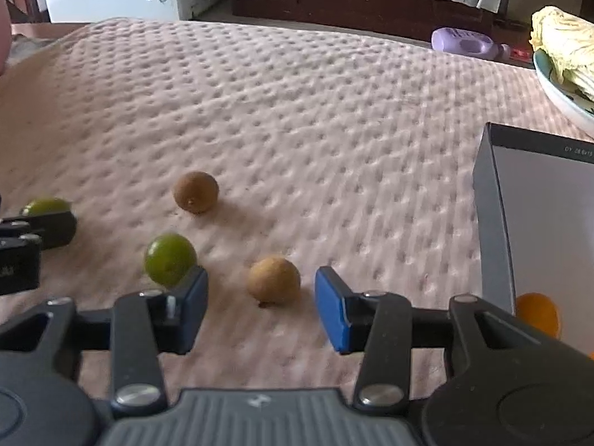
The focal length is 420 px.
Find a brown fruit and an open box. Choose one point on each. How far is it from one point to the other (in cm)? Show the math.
Brown fruit: pixel (273, 281), depth ≈ 18.6 cm
Open box: pixel (493, 222), depth ≈ 18.8 cm
Difference across the image ≈ 11.6 cm
Depth difference = 18.8 − 18.6 = 0.2 cm
Total distance = √(difference across the image² + depth difference²) = √(11.6² + 0.2²) = 11.6 cm
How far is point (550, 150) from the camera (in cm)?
22.6
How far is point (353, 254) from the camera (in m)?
0.215
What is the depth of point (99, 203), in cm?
25.3
